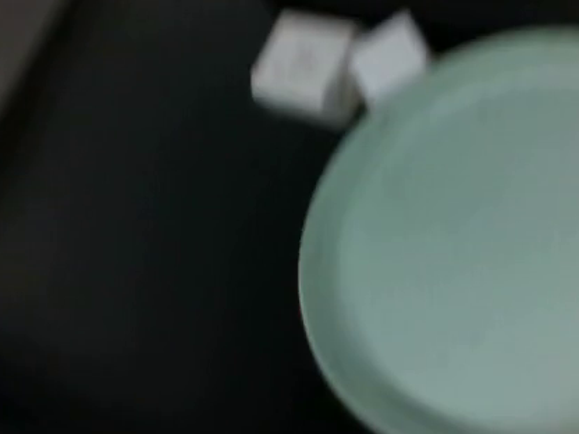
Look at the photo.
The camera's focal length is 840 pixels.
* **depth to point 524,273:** 34.8 centimeters
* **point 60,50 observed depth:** 59.5 centimeters
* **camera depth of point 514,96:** 38.2 centimeters
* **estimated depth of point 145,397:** 43.9 centimeters
